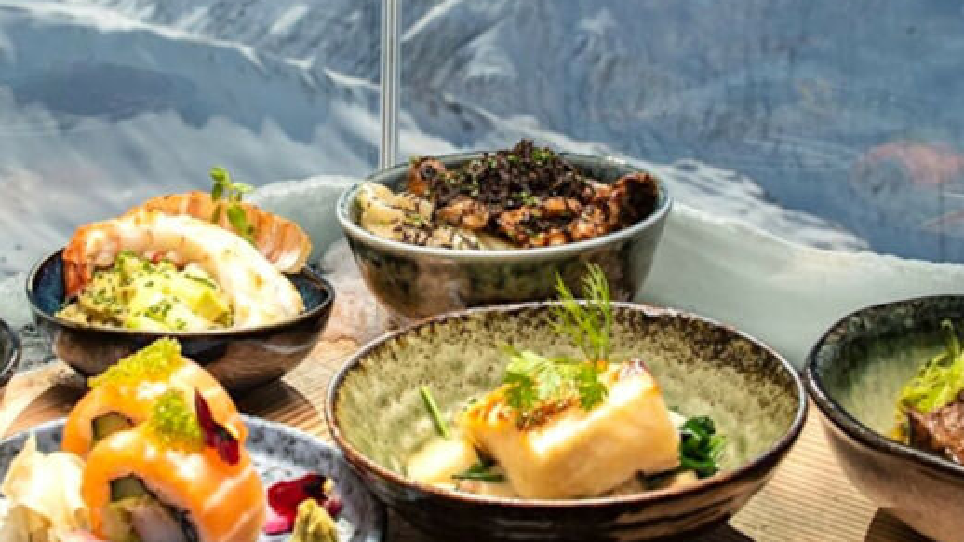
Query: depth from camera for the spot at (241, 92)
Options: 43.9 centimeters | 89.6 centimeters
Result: 89.6 centimeters
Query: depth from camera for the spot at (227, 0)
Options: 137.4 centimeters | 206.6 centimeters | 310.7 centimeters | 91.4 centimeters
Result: 91.4 centimeters
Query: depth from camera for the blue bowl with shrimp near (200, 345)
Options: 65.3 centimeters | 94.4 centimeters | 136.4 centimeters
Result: 65.3 centimeters
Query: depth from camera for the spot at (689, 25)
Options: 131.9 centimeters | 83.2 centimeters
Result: 83.2 centimeters
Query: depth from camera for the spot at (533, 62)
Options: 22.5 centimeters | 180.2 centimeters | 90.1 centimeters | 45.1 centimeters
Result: 90.1 centimeters
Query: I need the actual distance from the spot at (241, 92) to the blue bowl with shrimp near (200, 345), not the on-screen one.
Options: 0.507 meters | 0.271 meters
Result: 0.271 meters
